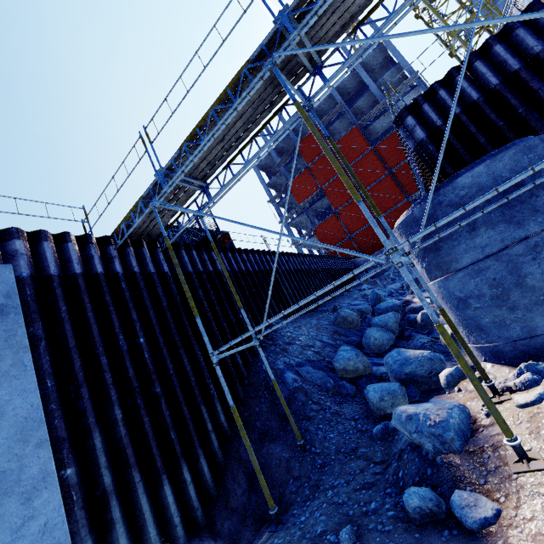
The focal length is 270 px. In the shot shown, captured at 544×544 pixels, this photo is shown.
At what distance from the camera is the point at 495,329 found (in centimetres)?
507

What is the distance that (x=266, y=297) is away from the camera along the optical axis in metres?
12.5

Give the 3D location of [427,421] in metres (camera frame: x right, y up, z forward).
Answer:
(2.30, -2.20, 4.01)

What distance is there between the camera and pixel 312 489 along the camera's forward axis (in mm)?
5230

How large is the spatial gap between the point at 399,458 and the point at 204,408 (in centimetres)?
492

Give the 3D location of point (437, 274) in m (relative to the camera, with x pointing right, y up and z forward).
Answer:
(3.51, -0.05, 5.78)

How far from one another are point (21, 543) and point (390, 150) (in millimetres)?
38509

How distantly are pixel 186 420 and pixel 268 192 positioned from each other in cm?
4148

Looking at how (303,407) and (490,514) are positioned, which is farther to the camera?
(303,407)

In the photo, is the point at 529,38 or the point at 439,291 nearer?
the point at 439,291

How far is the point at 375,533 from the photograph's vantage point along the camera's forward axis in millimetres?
3510

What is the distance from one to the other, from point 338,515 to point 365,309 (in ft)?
33.5

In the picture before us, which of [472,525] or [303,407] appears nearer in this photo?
[472,525]

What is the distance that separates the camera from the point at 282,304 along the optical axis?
13.3 meters

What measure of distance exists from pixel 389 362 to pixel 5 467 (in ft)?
23.4

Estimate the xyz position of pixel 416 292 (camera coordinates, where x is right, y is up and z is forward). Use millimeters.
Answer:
(1894, -274, 3576)

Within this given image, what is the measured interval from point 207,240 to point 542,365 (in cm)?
1009

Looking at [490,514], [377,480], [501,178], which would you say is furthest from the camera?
[501,178]

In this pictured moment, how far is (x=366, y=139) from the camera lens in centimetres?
3612

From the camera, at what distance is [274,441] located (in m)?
7.09

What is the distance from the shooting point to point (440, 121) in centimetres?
816

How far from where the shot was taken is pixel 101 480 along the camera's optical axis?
16.7 ft

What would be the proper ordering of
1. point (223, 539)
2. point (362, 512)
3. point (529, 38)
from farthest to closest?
point (529, 38), point (223, 539), point (362, 512)
